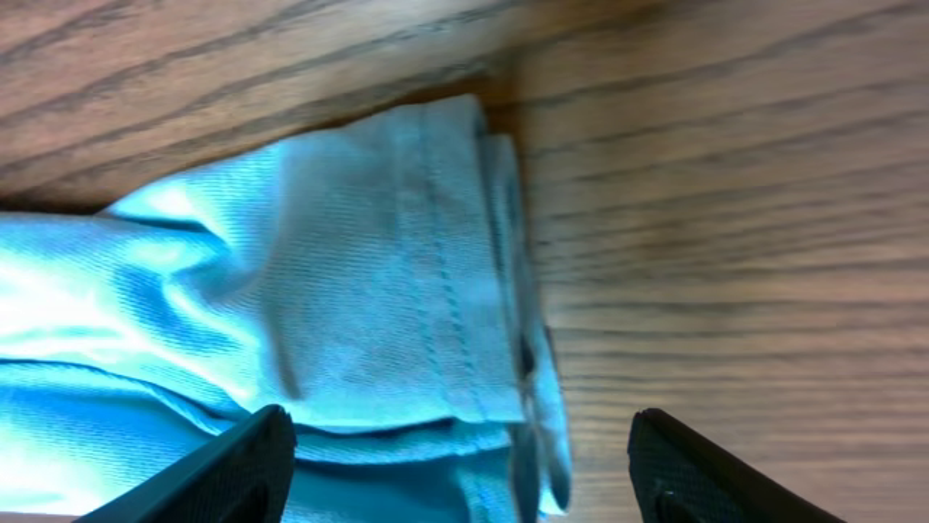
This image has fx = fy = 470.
**Question:** How does the arm need to move the fingertips, in the gripper frame, to reach the cloth near (x=301, y=278)?
A: left by 35 mm; down by 25 mm; forward by 20 mm
B: right by 35 mm; up by 25 mm; forward by 20 mm
C: right by 35 mm; down by 25 mm; forward by 20 mm
D: left by 35 mm; up by 25 mm; forward by 20 mm
**Answer:** D

